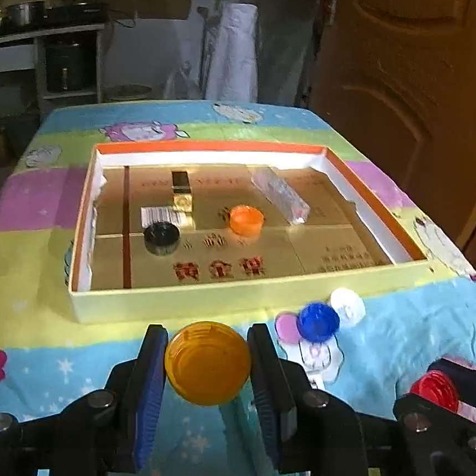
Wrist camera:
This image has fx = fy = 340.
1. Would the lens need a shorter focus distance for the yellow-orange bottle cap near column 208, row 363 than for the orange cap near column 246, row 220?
yes
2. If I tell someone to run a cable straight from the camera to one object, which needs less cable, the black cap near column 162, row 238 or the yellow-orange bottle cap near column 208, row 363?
the yellow-orange bottle cap
